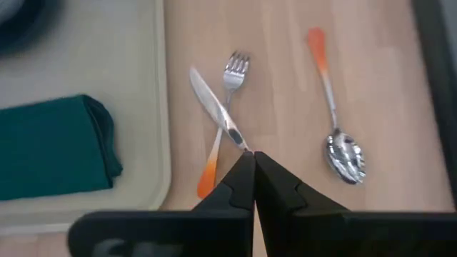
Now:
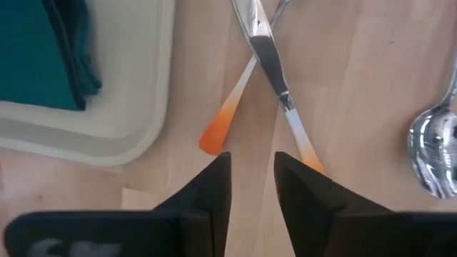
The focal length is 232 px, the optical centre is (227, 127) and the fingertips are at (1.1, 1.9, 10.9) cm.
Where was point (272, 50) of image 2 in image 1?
[232, 124]
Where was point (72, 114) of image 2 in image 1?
[104, 194]
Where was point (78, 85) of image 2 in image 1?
[108, 169]
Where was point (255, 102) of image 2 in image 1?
[227, 154]
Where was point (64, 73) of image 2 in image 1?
[101, 162]
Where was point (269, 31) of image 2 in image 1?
[228, 115]
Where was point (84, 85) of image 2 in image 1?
[113, 169]
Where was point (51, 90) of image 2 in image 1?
[91, 176]
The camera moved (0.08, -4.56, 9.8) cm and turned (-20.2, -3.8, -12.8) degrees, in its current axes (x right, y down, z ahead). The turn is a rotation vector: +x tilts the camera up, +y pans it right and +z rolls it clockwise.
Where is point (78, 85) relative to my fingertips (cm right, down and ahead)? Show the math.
Same point in image 1: (108, 169)
Lens distortion: small
Corrected for the turn = (108, 169) rotated by (20.2, 3.8, 12.8) degrees = (128, 61)
Parallax in x = 128 - 78 = 50 px
Pixels from centre = 128 - 227 = -99 px
Depth = (focal length · move right - pixels from centre · move ahead) / parallax = (232 · 0.08 - (-99) · 9.8) / 50 = (18.56 - (-970.2)) / 50 = 988.76 / 50 = 19.8 cm
Right of the camera ≈ -12.9 cm
Down from the camera ≈ -3.6 cm
Offset = (right, down, depth) - fingertips = (-12.9, -3.6, 19.8) - (1.1, 1.9, 10.9) = (-14.0, -5.5, 8.9) cm
Between the fingers? no
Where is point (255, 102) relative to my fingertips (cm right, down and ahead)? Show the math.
Same point in image 1: (227, 154)
Lens distortion: small
Corrected for the turn = (227, 154) rotated by (20.2, 3.8, 12.8) degrees = (246, 73)
Parallax in y = 73 - 102 = -29 px
Pixels from centre = 73 - 127 = -54 px
Depth = (focal length · move down - pixels from centre · move ahead) / parallax = (232 · (-4.56) - (-54) · 9.8) / (-29) = (-1057.92 - (-529.2)) / (-29) = -528.72 / (-29) = 18.2 cm
Right of the camera = (x - centre x) · depth / focal length = (255 - 227) · 18.2 / 232 = 2.2 cm
Down from the camera = (y - centre y) · depth / focal length = (102 - 127) · 18.2 / 232 = -2.0 cm
Offset = (right, down, depth) - fingertips = (2.2, -2.0, 18.2) - (1.1, 1.9, 10.9) = (1.1, -3.9, 7.3) cm
Between the fingers? no
